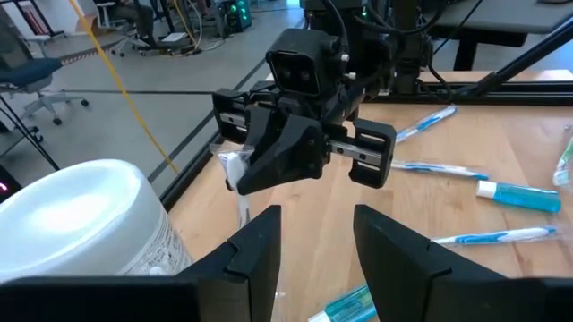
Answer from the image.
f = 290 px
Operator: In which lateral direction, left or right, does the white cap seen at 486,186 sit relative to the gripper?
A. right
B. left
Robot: A
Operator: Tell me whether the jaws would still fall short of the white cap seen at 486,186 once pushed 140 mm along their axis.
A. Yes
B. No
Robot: A
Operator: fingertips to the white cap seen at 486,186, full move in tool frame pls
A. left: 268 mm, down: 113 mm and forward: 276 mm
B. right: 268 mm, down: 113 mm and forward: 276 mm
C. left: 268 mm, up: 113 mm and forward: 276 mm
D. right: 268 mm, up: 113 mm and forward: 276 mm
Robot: B
